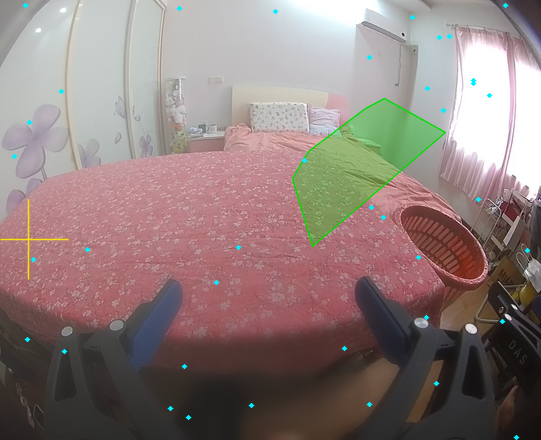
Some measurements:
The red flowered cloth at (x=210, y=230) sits 0.3 meters from the camera.
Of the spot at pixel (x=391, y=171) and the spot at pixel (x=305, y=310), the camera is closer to the spot at pixel (x=305, y=310).
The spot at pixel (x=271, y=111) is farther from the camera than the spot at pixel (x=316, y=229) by 1.8 meters.
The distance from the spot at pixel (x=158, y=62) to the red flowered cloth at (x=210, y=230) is 2.6 meters.
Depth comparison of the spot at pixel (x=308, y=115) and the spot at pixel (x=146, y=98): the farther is the spot at pixel (x=308, y=115).
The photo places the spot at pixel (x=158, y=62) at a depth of 1.7 meters.
